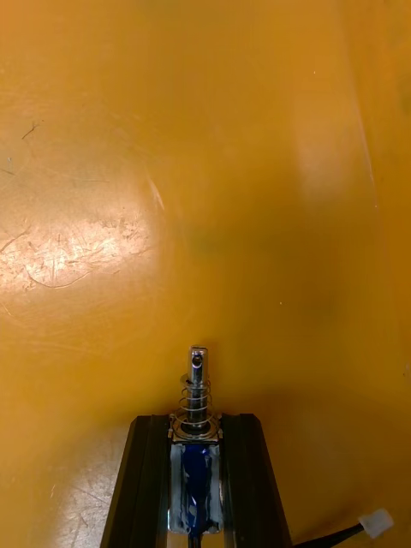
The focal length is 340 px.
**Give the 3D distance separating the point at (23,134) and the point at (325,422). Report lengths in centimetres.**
12.6 cm.

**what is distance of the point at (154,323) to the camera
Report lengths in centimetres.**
10.1 cm.

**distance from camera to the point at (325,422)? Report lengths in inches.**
4.2 in.

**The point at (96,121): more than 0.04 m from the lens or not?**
Yes.

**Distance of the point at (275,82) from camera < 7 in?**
Yes.

